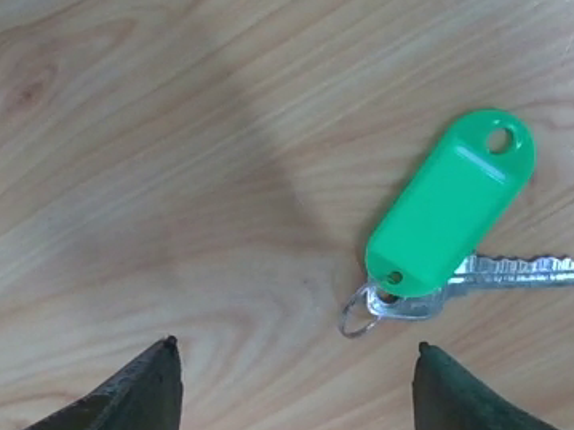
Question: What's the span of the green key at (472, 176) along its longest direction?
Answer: 0.049 m

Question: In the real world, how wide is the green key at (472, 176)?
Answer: 0.021 m

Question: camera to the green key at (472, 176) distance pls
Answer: 0.153 m

